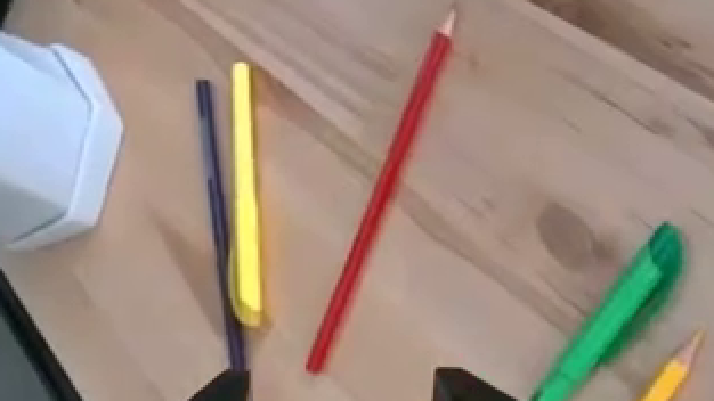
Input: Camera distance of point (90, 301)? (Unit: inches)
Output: It's roughly 17.1in from the lens.
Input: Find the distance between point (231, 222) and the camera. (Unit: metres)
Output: That's 0.382m.
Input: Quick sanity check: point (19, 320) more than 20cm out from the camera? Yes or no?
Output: yes
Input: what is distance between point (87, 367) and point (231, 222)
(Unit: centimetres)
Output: Looks like 13.9cm.
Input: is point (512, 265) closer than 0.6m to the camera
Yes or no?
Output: yes
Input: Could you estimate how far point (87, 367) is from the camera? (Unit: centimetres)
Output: Approximately 42.7cm.
